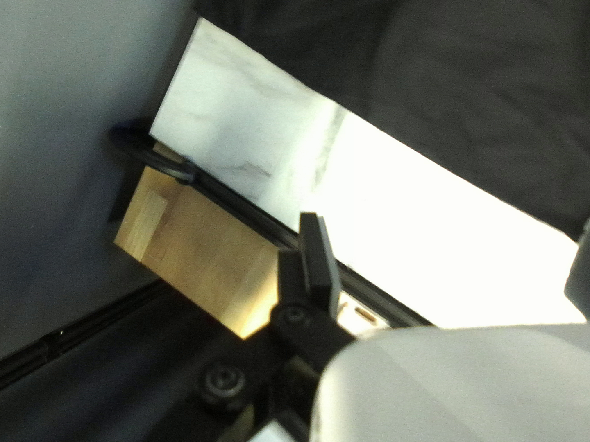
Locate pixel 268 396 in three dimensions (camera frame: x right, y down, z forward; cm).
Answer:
(-0.6, 3.9, 9.8)

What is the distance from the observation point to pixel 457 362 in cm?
7.3

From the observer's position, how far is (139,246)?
570 mm

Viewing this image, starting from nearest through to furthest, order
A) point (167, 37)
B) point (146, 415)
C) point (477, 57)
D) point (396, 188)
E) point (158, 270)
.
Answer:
point (477, 57) → point (396, 188) → point (167, 37) → point (158, 270) → point (146, 415)

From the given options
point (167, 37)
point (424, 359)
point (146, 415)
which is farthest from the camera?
point (146, 415)

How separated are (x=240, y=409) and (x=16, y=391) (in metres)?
0.647

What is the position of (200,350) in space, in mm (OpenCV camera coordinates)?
(-182, 250, 838)

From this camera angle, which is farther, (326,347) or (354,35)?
(354,35)

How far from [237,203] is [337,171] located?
0.117 meters

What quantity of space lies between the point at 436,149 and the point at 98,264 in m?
0.507

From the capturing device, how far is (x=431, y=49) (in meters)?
0.415

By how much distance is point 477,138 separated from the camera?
16.52 inches

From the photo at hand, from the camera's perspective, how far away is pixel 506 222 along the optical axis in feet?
1.410

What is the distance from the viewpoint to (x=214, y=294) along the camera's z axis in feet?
1.800

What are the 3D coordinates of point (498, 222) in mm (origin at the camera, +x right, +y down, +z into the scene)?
(191, 2, 431)

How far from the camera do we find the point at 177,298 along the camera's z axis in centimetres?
91.7

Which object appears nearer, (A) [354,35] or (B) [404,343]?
(B) [404,343]

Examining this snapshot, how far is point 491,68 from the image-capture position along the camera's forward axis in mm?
404

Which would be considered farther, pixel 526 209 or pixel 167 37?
pixel 167 37

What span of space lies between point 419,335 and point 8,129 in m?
0.424

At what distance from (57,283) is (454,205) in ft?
1.689

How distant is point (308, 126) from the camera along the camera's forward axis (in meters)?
0.465

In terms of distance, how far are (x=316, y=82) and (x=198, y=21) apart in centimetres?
14.9
